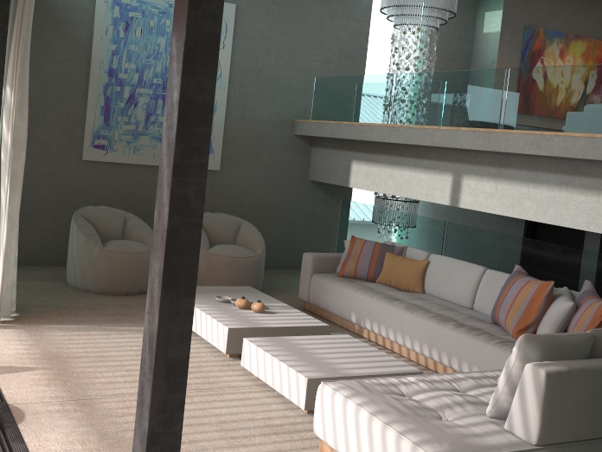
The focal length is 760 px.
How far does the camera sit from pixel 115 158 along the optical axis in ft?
28.6

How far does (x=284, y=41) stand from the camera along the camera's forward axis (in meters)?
9.63

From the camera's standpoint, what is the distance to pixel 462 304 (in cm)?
684

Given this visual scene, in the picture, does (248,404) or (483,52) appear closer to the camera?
(248,404)

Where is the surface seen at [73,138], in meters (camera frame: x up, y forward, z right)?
(0.98, 8.48, -2.57)

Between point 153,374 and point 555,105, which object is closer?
point 153,374

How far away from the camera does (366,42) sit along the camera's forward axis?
10256 millimetres

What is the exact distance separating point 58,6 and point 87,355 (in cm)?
443

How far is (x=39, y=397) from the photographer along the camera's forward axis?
459 cm

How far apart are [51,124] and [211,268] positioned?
246 centimetres

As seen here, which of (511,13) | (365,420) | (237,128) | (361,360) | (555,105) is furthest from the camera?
(511,13)

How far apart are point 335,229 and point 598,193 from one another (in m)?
4.60

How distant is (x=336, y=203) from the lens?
1038cm

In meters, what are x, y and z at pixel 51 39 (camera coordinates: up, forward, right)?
(2.06, 8.18, -2.76)

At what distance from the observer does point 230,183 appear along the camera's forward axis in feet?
31.3

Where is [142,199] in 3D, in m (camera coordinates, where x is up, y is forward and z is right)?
(0.31, 8.99, -1.89)

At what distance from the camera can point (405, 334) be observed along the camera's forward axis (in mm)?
6377

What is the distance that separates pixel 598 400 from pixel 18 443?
290 centimetres

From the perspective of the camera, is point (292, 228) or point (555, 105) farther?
point (292, 228)

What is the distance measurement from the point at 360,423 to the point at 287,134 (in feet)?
20.9

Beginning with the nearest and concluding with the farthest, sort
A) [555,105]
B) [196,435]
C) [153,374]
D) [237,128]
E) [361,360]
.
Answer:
[153,374]
[196,435]
[361,360]
[555,105]
[237,128]

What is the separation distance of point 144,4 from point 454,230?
4338mm

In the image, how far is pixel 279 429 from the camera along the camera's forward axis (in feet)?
15.0
